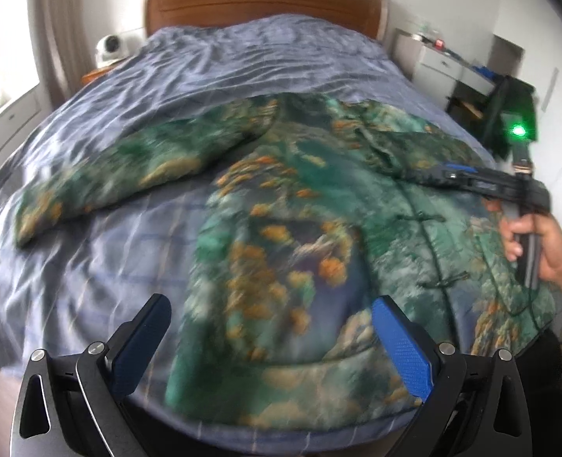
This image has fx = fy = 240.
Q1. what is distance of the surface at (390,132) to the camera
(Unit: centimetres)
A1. approximately 41.8 cm

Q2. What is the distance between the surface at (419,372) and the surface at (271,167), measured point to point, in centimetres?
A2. approximately 29.7 cm

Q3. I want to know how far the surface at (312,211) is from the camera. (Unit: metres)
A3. approximately 0.275 m

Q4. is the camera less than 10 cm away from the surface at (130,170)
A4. no

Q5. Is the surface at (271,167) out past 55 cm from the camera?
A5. no

